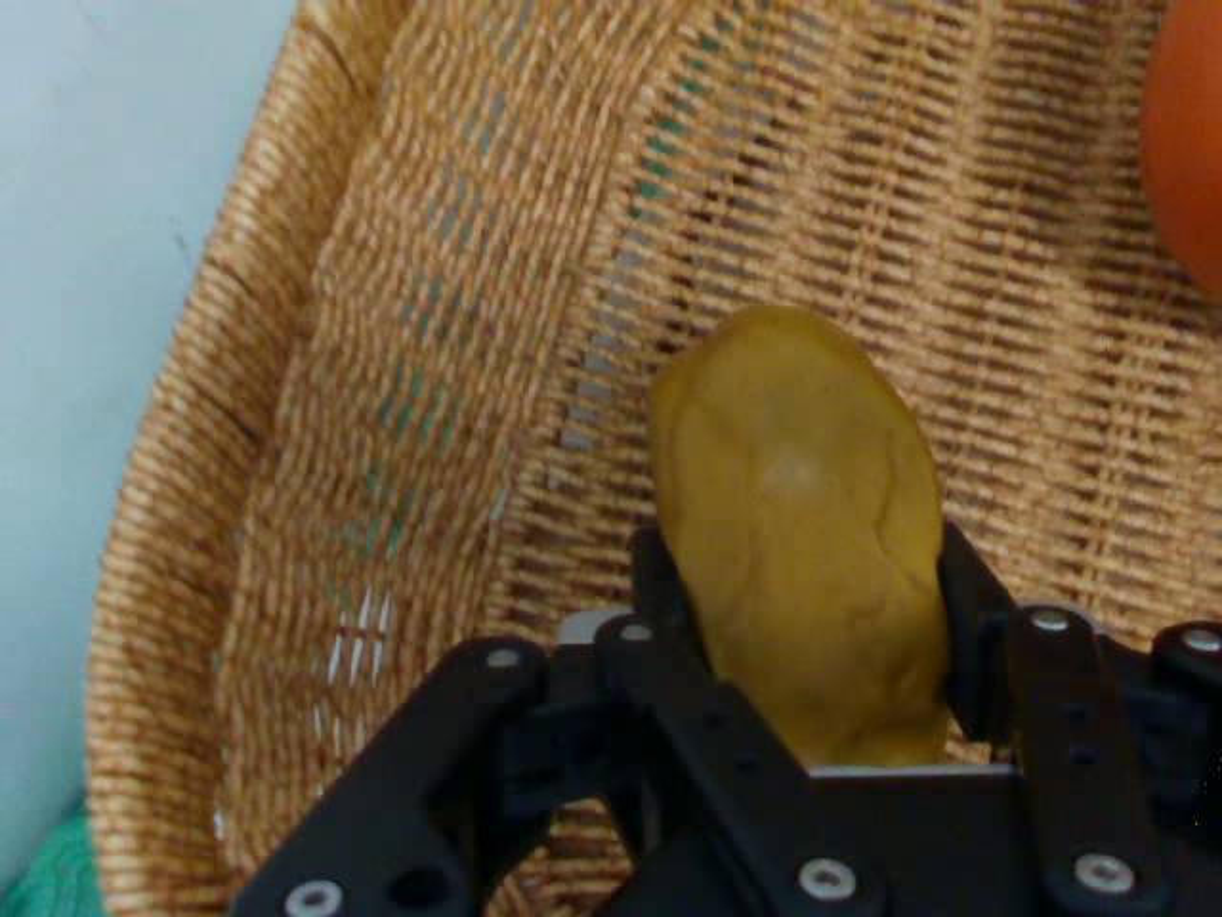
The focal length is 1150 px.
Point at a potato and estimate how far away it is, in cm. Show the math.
Position in the image: (802, 526)
Edges: (664, 543), (941, 530)
Size in the image = sqrt((941 - 664)**2 + (543 - 530)**2) = 277 px
Real size ~ 4.2 cm
Distance from the camera = focal length * real size / size in the image = 1150 * 4.2 / 277 = 17.4 cm
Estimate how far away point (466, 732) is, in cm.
12.5
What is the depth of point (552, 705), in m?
0.141
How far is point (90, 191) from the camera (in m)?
0.327
